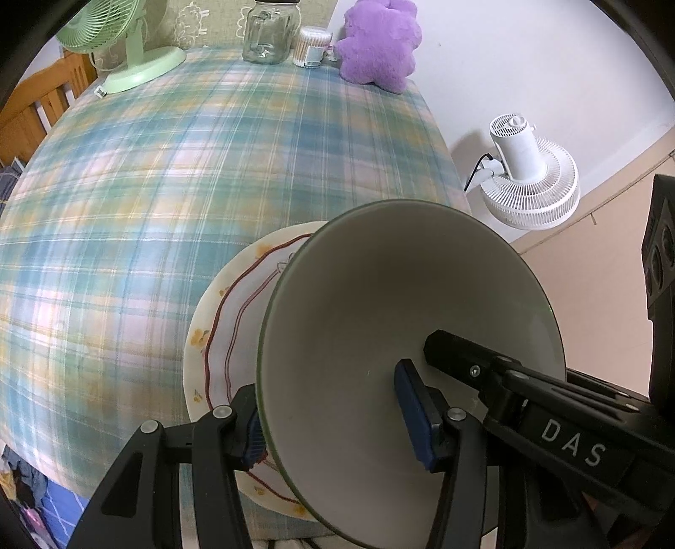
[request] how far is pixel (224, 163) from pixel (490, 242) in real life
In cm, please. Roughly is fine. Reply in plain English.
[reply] Straight line: 24 centimetres.
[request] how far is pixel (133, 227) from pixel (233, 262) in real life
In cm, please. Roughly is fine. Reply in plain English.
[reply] Straight line: 13 centimetres.
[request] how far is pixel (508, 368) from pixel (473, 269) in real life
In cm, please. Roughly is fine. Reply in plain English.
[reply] Straight line: 5 centimetres.
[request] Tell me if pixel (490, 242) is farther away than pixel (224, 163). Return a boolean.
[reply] False
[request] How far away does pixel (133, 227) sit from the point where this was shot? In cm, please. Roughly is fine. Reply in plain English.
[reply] Depth: 17 centimetres.
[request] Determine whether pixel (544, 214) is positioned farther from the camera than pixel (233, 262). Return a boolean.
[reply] True
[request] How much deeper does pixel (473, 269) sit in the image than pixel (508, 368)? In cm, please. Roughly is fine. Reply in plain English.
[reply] My estimate is 3 centimetres.
